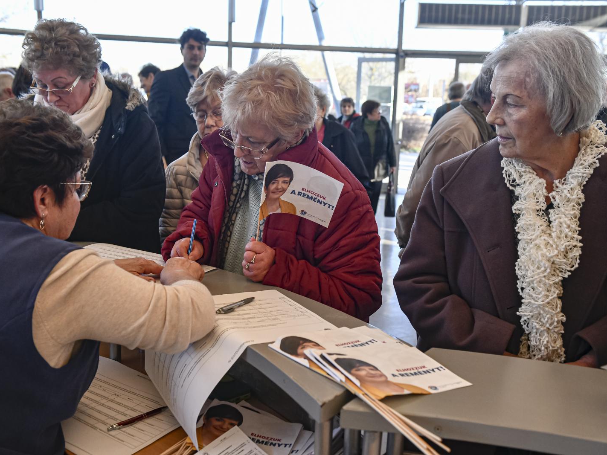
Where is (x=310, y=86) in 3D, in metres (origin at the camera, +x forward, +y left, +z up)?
(1.93, -0.02, 0.48)

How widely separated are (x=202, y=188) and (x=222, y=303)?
0.85m

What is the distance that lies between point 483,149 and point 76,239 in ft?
5.37

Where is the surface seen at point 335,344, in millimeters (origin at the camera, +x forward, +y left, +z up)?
(1201, -67, -245)

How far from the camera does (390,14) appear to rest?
29.9 ft

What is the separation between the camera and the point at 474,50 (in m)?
9.14

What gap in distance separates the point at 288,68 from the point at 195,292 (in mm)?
922

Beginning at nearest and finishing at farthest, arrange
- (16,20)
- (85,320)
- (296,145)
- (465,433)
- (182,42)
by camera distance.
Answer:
(465,433) → (85,320) → (296,145) → (182,42) → (16,20)

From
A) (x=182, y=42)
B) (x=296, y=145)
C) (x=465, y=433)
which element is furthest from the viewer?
(x=182, y=42)

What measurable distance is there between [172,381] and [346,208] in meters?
0.77

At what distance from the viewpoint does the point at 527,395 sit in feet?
3.51

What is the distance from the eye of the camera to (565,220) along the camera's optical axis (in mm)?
1590

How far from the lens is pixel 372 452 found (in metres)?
1.04

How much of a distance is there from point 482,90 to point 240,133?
155cm

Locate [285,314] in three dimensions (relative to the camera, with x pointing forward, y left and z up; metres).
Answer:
(1.44, 0.05, -0.22)

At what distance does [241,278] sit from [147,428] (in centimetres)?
54

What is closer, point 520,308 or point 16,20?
point 520,308

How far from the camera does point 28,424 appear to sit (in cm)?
117

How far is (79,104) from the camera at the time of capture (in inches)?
97.7

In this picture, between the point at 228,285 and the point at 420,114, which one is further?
the point at 420,114

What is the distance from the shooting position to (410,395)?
3.39 ft

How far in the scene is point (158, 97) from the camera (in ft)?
15.7

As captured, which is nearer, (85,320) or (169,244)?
(85,320)
